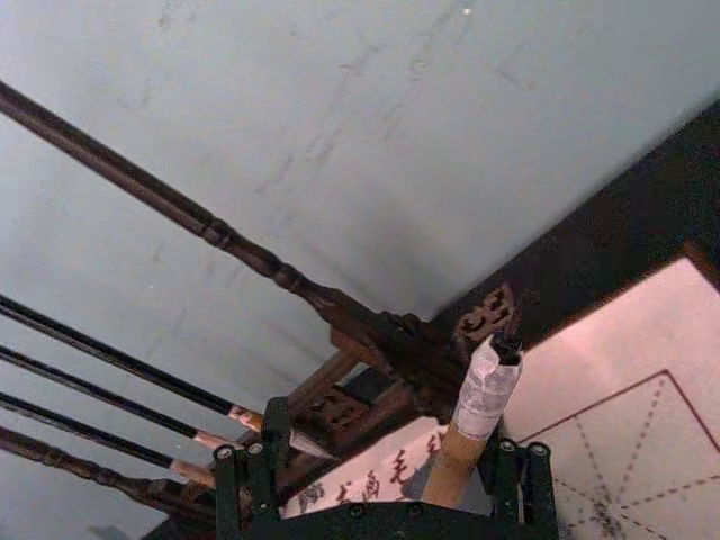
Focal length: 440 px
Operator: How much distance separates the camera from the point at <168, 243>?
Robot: About 35.7 centimeters
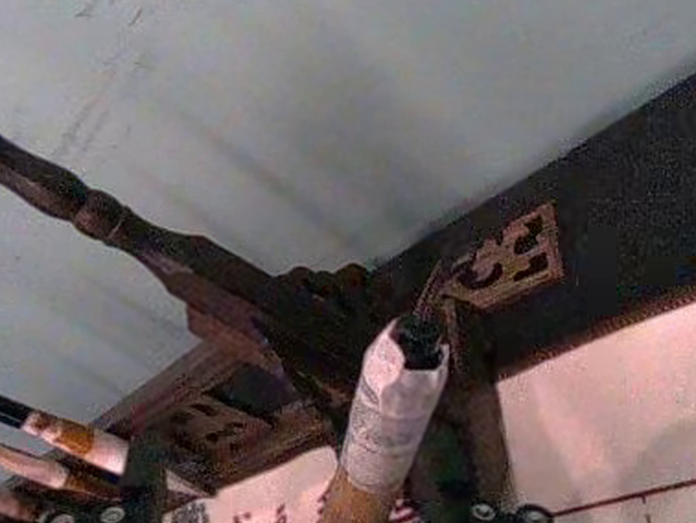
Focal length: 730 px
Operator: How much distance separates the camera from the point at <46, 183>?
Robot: About 17.5 centimeters
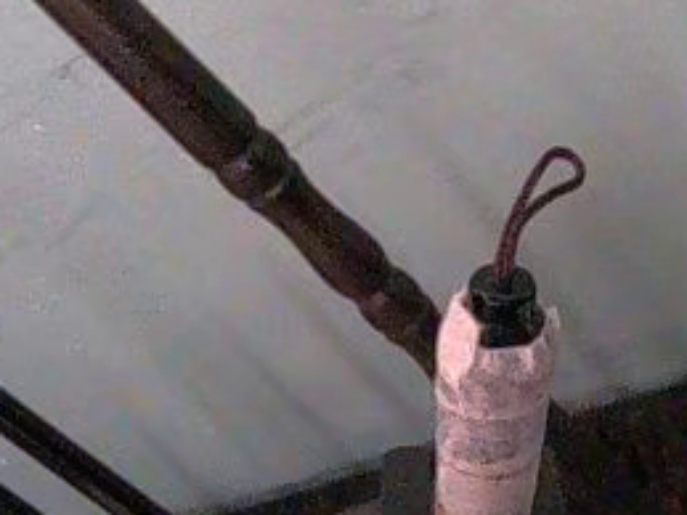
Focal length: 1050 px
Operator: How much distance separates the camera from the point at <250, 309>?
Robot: About 42.9 centimeters
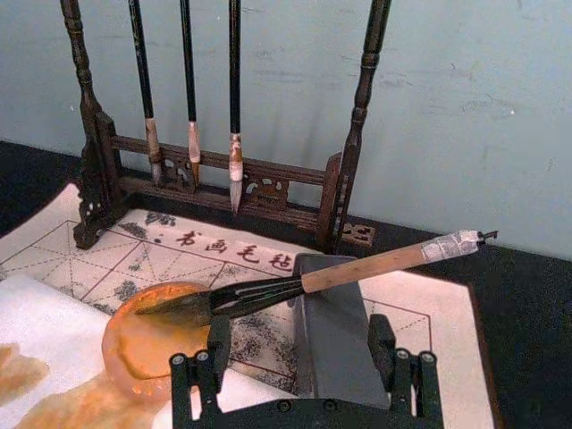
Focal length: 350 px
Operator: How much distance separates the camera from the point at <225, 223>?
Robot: About 41.7 centimeters
